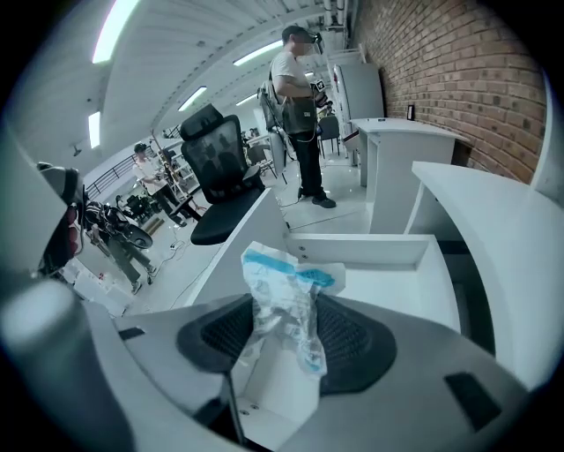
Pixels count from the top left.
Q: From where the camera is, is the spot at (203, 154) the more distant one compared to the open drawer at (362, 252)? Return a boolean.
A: True
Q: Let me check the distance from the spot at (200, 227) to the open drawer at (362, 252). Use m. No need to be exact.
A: 0.94 m
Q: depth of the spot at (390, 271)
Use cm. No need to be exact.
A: 23 cm
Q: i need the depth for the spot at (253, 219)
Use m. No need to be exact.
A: 0.19 m
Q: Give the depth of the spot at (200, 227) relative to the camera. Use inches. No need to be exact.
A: 32 in
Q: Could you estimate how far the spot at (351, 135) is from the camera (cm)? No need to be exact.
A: 128 cm
